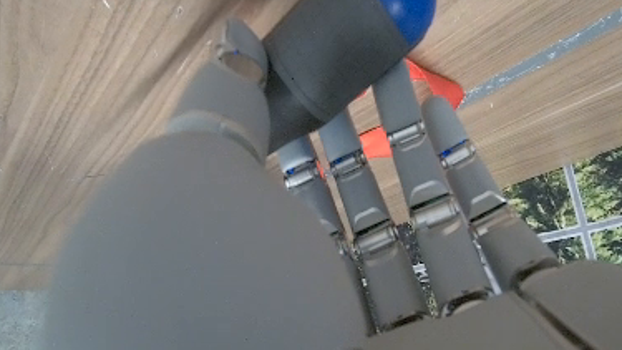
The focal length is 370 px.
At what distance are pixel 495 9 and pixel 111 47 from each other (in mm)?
236

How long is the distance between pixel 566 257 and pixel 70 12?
1.770 feet

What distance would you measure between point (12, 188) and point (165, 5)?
0.968 feet

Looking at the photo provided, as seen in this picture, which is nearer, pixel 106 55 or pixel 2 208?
pixel 106 55

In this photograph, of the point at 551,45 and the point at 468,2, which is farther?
the point at 551,45

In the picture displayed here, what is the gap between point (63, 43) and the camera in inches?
9.64

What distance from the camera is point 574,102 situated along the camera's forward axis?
0.332m

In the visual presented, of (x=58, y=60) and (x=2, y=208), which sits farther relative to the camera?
(x=2, y=208)

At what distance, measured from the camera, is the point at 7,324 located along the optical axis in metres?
0.782

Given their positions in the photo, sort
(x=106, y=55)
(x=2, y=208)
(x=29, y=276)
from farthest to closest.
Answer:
(x=29, y=276) → (x=2, y=208) → (x=106, y=55)

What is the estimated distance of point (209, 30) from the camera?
241mm

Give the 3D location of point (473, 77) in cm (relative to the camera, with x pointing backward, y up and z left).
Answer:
(-29.3, 7.1, -13.1)

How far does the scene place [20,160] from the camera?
35.6 centimetres

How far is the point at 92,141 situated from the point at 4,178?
115mm

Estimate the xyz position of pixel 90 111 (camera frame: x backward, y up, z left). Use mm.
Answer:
(-303, 40, 160)

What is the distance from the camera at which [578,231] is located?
0.441 m

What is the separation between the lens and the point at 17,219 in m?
0.475

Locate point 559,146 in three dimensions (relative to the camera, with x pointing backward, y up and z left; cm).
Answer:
(-41.8, 3.1, -30.0)

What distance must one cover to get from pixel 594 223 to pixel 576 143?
4.07 inches

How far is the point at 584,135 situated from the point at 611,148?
81mm

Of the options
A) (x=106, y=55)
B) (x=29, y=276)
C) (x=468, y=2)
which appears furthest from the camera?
(x=29, y=276)

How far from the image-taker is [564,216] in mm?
457

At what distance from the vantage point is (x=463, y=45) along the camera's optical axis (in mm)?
261
